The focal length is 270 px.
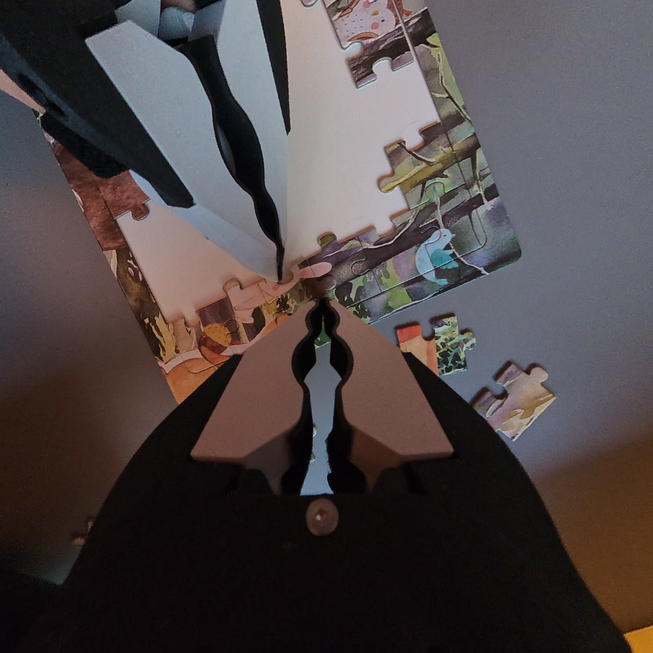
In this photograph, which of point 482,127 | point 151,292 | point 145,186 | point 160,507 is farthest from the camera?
point 151,292

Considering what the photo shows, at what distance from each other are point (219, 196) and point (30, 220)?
0.155 metres

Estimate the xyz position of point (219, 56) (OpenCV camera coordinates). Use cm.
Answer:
(-3.3, -8.5, 8.6)

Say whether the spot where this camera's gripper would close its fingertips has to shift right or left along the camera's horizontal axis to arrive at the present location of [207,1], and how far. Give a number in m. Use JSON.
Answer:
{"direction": "left", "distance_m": 0.036}

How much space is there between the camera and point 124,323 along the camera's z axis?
0.167 m

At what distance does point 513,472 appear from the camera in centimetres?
6.1

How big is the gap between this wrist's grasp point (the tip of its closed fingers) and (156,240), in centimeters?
10.5

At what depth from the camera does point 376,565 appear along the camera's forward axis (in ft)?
0.146

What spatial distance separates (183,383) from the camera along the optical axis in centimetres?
16.9

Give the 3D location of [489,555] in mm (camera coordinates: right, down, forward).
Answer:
(27, 38, 45)

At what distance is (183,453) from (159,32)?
0.136 metres

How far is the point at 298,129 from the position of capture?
0.486 ft

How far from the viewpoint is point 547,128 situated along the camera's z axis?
0.458 feet

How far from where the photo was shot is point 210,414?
75 millimetres

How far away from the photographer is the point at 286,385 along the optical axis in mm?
84

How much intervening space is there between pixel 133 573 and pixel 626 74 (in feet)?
0.847

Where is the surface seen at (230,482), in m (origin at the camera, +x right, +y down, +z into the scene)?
(-0.021, 0.034, 0.060)

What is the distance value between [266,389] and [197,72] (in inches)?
3.80

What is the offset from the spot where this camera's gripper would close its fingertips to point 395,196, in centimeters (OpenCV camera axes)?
(3.9, -5.8, -0.4)

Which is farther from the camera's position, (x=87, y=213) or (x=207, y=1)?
(x=87, y=213)

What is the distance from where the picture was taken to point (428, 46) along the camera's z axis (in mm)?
140

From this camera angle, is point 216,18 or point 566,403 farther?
point 566,403

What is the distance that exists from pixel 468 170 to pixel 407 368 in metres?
0.120

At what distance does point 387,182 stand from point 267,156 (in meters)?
0.068

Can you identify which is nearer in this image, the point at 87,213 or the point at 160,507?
the point at 160,507

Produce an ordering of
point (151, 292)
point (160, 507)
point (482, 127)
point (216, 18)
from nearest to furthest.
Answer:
point (160, 507) → point (216, 18) → point (482, 127) → point (151, 292)

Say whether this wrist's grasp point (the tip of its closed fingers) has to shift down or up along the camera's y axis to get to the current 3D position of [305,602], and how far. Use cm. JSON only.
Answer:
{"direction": "down", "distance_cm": 5.4}
